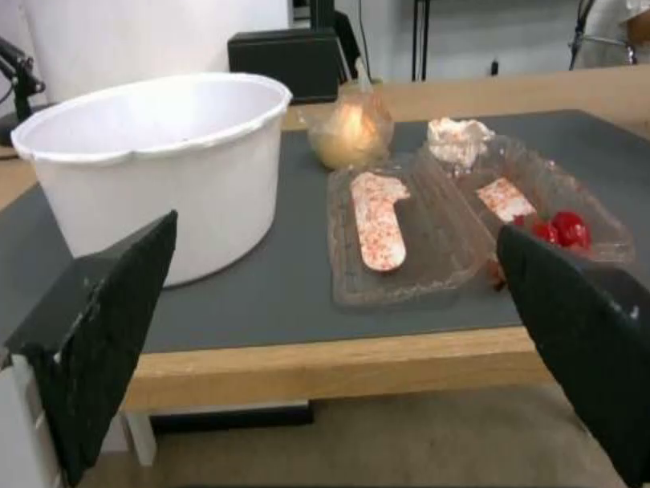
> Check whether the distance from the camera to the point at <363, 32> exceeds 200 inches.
No
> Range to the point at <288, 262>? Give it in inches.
12.8
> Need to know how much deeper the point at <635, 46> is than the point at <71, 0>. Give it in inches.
40.3
